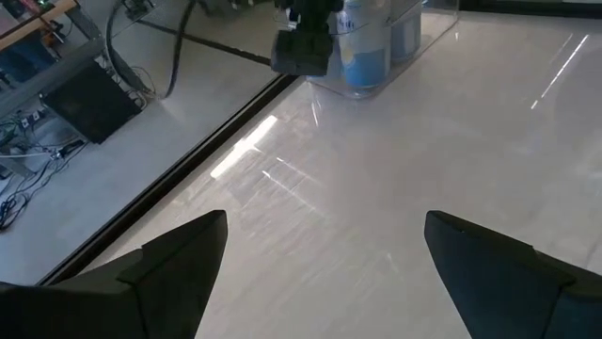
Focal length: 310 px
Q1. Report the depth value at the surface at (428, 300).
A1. 0.246 meters

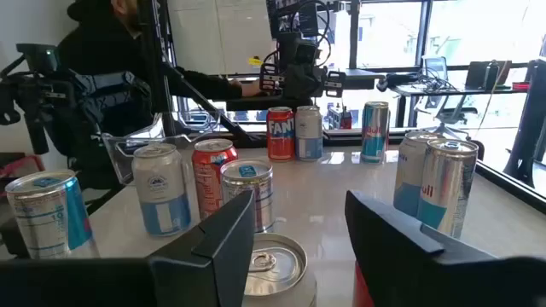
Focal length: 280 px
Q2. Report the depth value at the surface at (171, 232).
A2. 0.389 meters

